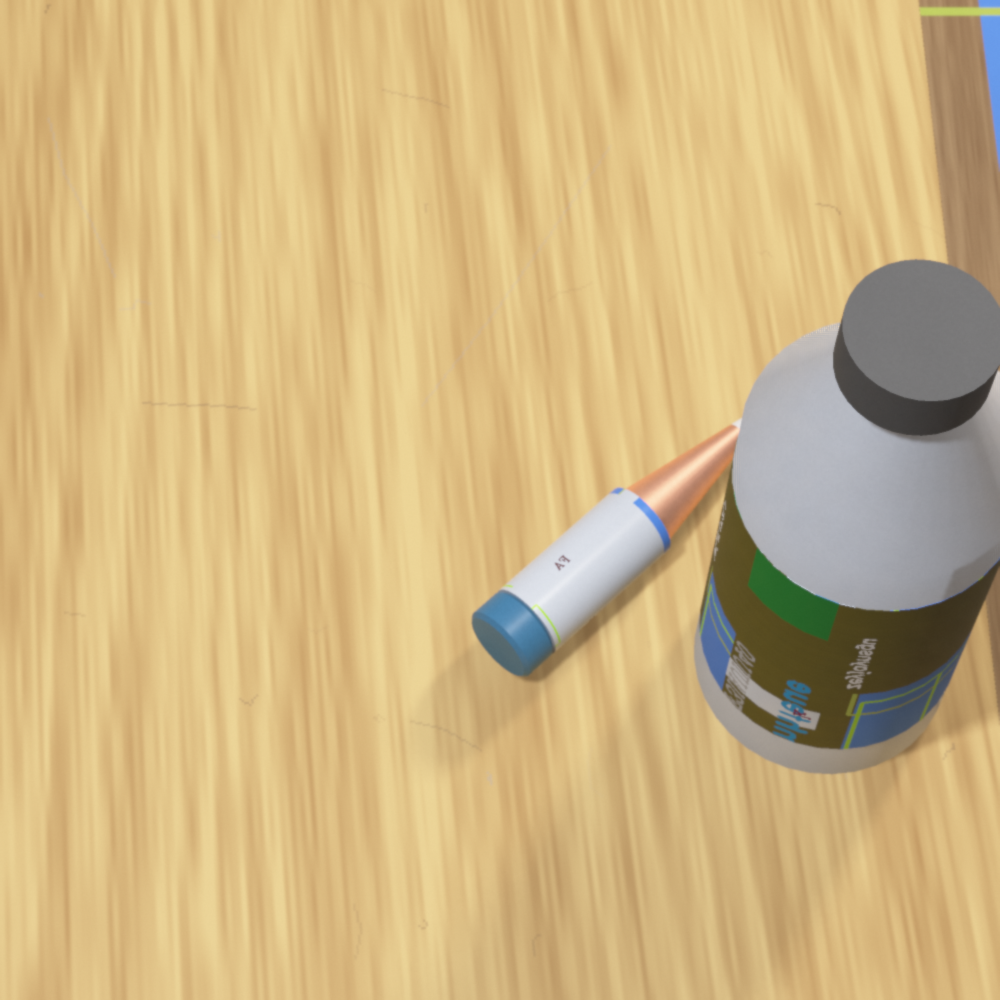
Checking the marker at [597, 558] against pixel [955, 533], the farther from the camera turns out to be the marker at [597, 558].
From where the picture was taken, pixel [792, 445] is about 53 cm away.
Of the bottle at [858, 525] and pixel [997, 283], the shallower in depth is the bottle at [858, 525].
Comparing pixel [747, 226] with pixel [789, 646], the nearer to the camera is pixel [789, 646].
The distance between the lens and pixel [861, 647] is 56 cm.
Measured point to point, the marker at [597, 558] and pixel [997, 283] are 13 cm apart.
